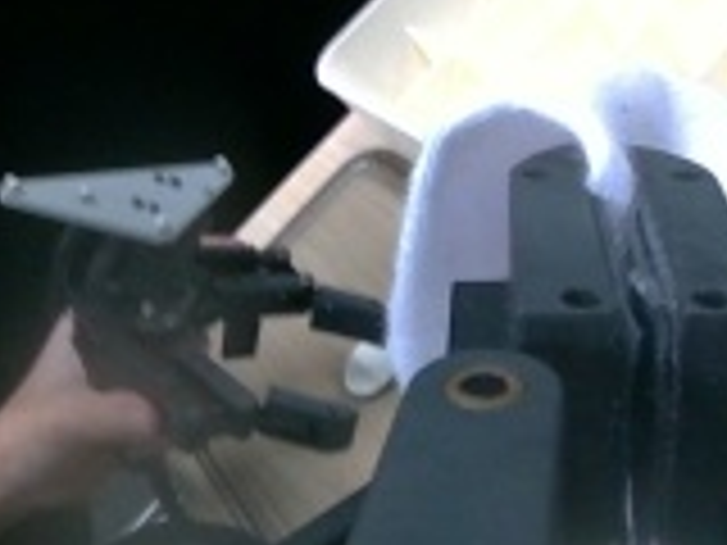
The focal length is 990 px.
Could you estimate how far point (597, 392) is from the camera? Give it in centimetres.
7.9 centimetres.
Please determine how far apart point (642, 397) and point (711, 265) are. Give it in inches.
They're about 0.5 inches apart.
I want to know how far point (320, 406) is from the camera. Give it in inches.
Looks like 17.0 inches.
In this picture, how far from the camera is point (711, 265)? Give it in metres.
Approximately 0.082 metres.
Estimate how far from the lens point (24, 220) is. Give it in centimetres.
Looks like 140.5 centimetres.
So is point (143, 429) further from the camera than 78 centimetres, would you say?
no
